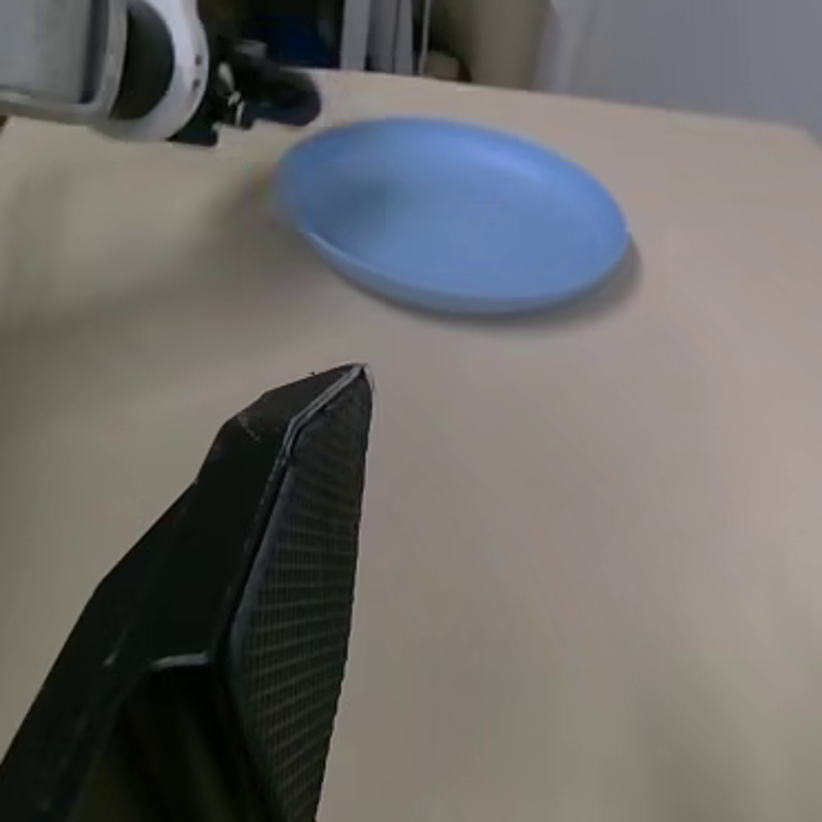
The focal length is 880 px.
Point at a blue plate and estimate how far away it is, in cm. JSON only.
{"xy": [455, 218], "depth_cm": 51.8}
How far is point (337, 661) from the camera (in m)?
0.08
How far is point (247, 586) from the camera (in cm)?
6.2
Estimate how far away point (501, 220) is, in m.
0.53
